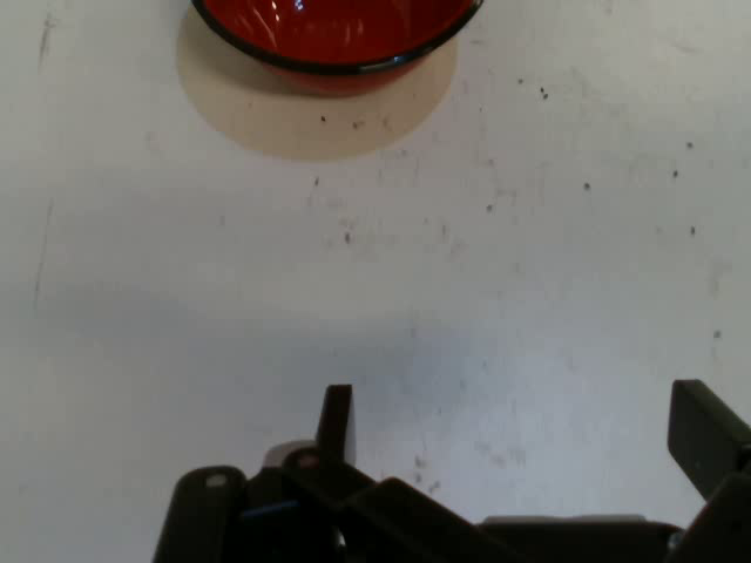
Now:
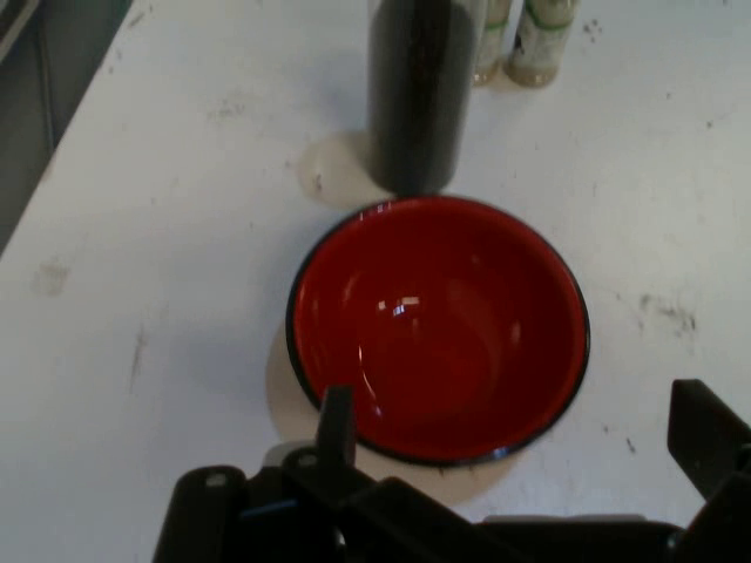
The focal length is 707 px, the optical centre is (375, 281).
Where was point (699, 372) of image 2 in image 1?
[621, 27]
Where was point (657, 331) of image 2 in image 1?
out of view
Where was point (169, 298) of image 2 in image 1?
out of view
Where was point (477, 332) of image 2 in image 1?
out of view
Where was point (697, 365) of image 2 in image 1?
[619, 21]
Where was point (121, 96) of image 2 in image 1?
out of view
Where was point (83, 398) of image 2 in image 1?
out of view
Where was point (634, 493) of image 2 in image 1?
[548, 131]
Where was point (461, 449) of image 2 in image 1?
[368, 60]
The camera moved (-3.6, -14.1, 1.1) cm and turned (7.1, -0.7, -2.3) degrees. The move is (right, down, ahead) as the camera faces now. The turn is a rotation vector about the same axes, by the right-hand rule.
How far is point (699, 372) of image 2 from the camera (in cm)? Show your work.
In image 1: (621, 27)
Lens distortion: small
Corrected for the turn = (621, 27) rotated by (-7.1, 0.7, 2.3) degrees = (630, 131)
Parallax in y = 131 - 372 = -241 px
Pixels from centre = 131 - 281 = -150 px
Depth = (focal length * move down - pixels from centre * move ahead) / parallax = (707 * (-14.1) - (-150) * 1.1) / (-241) = (-9968.7 - (-165)) / (-241) = -9803.7 / (-241) = 40.7 cm
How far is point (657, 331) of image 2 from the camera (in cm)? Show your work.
In image 1: out of view, so can't triangulate
Depth by eye ≈ 42.7 cm
